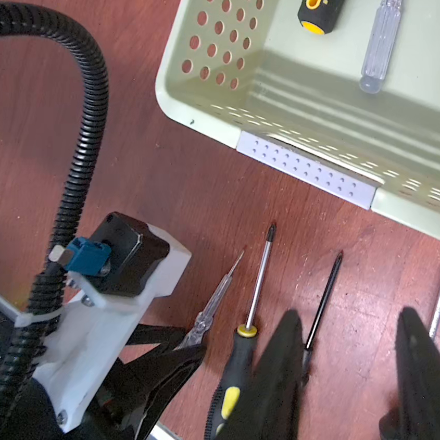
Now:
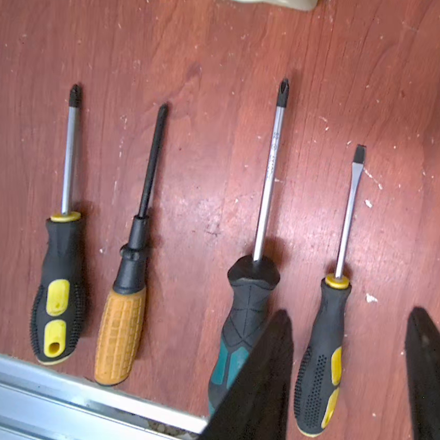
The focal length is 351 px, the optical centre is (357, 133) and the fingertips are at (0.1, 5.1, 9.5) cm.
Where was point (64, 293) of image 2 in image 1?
[234, 399]
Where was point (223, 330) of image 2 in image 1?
out of view
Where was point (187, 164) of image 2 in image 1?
[350, 307]
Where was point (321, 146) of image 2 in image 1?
out of view
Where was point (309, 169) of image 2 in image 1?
out of view
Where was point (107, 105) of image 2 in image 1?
[293, 243]
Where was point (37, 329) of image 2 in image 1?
[211, 429]
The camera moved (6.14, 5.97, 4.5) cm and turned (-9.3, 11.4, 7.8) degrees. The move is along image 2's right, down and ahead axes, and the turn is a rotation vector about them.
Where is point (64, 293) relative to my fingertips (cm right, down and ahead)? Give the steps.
In image 1: (234, 399)
Lens distortion: small
With the camera's turn undone = (234, 399) rotated by (9.3, -11.4, -7.8) degrees = (202, 353)
Parallax in x = 202 - 64 = 138 px
Pixels from centre = 202 - 357 = -155 px
Depth = (focal length · move right - pixels from centre · move ahead) / parallax = (351 · 6.14 - (-155) · 4.5) / 138 = (2155.14 - (-697.5)) / 138 = 2852.64 / 138 = 20.7 cm
Right of the camera ≈ -17.3 cm
Down from the camera ≈ 8.8 cm
Offset = (right, down, depth) - fingertips = (-17.3, 8.8, 20.7) - (0.1, 5.1, 9.5) = (-17.4, 3.7, 11.2) cm
Would the fingertips close on that exact spot? no
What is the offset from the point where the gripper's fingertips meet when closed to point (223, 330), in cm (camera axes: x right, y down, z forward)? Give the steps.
In image 1: out of view, so can't triangulate
Depth by eye ≈ 20.4 cm
Right of the camera ≈ -7.8 cm
Down from the camera ≈ 10.7 cm
Offset = (right, down, depth) - fingertips = (-7.8, 10.7, 20.4) - (0.1, 5.1, 9.5) = (-7.9, 5.6, 10.9) cm
Would the fingertips close on that exact spot? no
